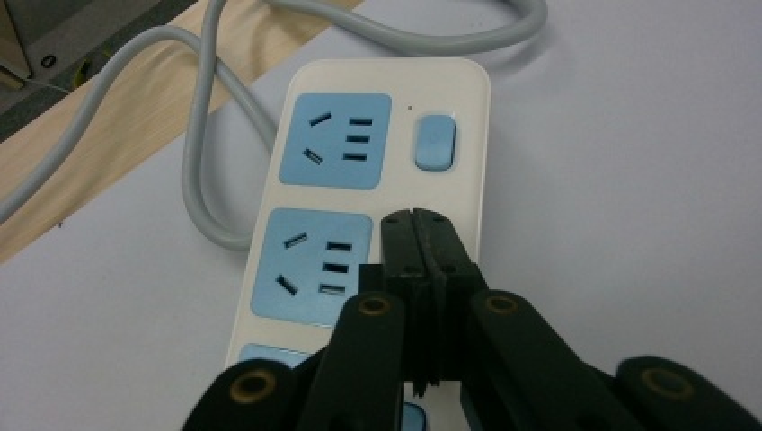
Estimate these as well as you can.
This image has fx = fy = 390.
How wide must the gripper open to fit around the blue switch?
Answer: 0.012 m.
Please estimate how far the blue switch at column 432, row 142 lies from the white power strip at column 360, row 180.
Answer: 0.025 m.
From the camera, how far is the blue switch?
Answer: 0.120 m.
